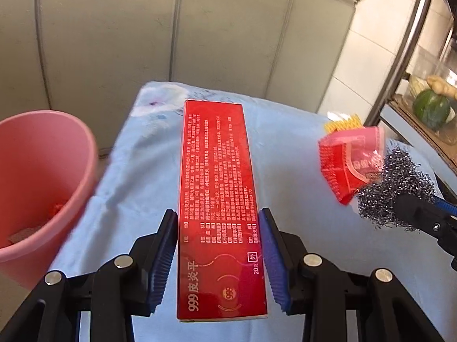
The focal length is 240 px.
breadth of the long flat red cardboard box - 4 cm.
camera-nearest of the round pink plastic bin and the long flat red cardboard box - The long flat red cardboard box.
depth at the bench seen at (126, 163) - 24 cm.
